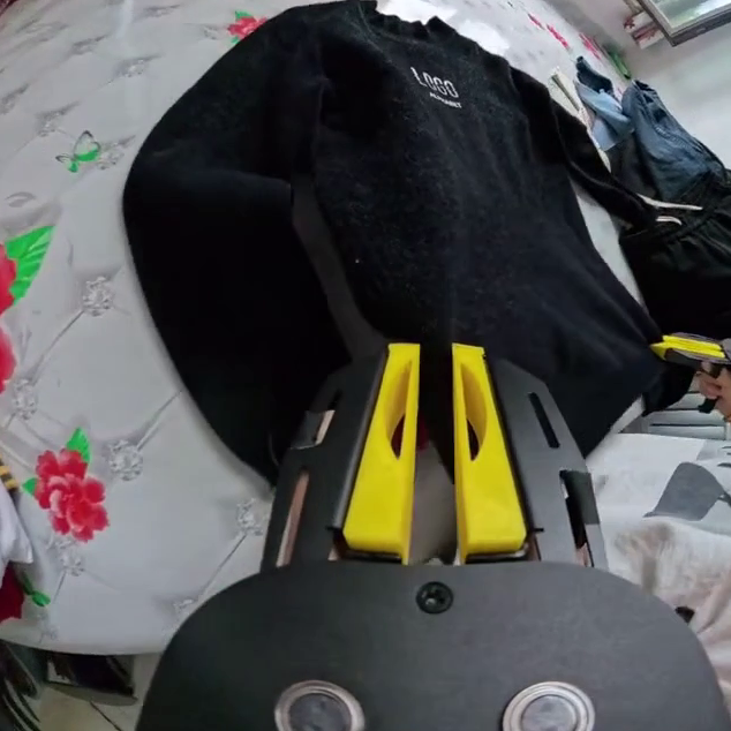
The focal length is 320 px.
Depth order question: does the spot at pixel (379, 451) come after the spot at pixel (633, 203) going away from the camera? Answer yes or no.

no

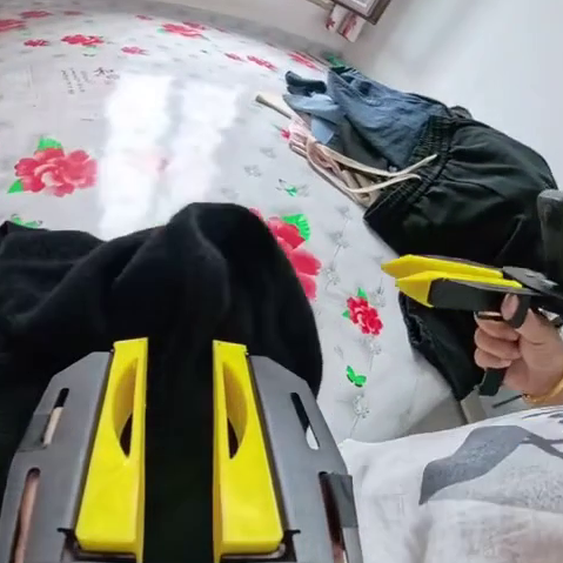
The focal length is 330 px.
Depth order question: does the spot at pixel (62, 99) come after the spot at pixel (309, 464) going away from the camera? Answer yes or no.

yes

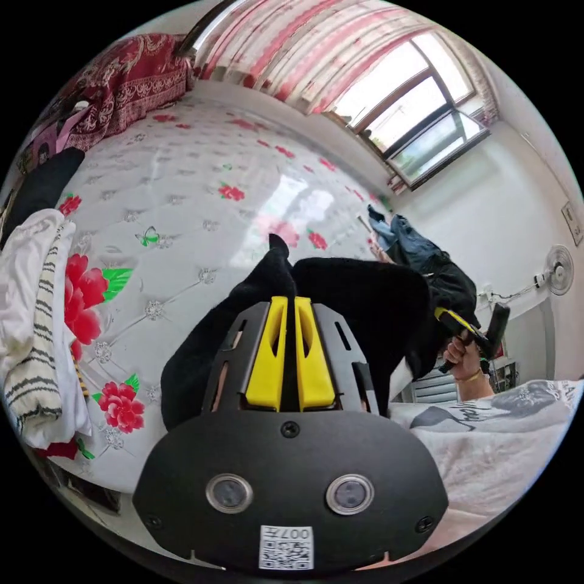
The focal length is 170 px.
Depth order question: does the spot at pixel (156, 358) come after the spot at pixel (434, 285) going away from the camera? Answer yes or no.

no

